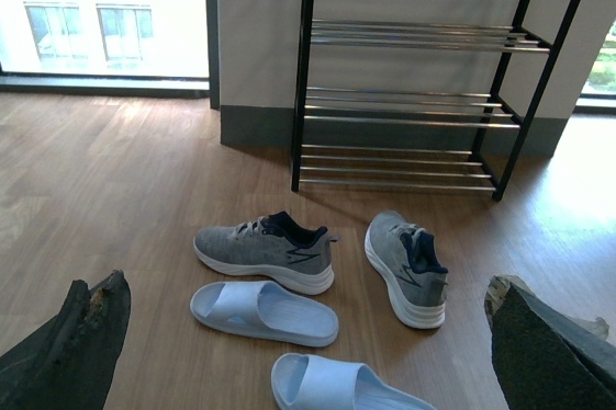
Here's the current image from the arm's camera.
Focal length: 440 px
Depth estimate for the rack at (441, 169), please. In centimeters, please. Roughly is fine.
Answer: 117cm, roughly.
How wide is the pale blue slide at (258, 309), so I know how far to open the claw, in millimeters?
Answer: Just about 90mm.
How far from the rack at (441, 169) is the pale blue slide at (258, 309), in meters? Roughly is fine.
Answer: That's roughly 0.73m.
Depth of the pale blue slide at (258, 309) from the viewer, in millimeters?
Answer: 691mm, roughly.
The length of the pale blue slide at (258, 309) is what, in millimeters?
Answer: Around 241mm, longest side.
